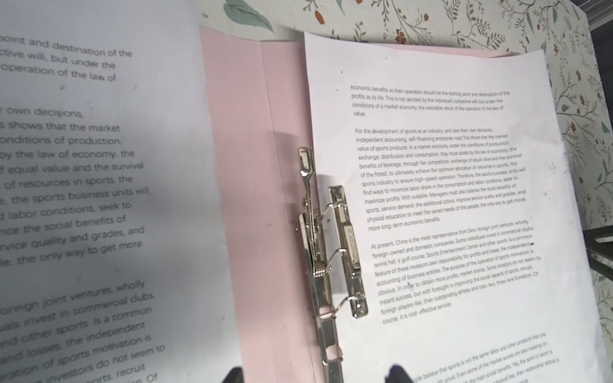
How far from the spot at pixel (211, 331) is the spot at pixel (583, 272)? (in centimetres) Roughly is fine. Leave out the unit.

31

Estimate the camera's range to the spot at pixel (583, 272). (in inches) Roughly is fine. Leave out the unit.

10

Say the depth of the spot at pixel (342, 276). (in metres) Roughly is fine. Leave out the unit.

0.18

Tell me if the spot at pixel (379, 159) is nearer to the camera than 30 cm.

Yes

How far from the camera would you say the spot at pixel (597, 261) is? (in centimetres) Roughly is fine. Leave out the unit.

33

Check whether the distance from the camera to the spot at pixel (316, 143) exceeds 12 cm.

Yes

